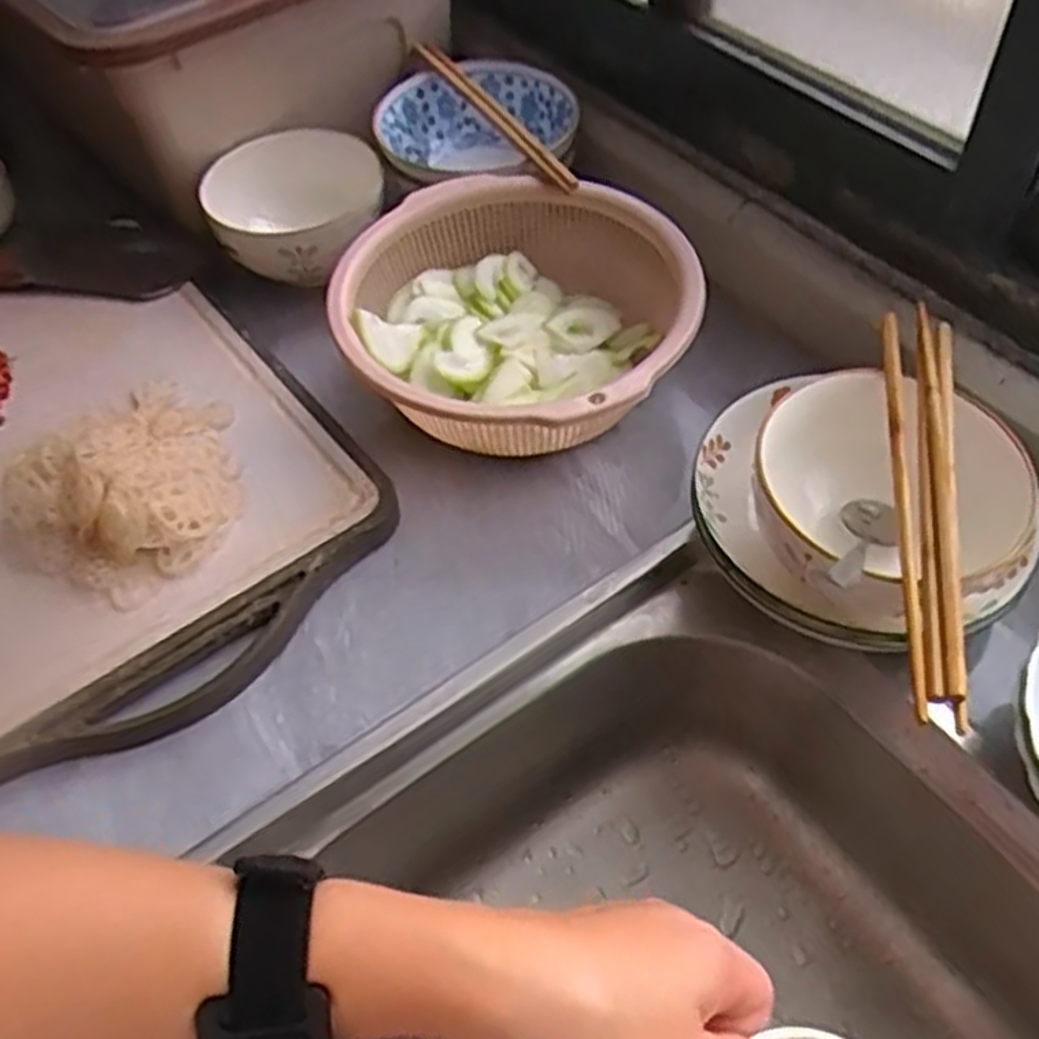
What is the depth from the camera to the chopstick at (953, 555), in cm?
44.2
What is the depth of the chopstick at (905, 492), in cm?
44.8
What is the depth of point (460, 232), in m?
0.57
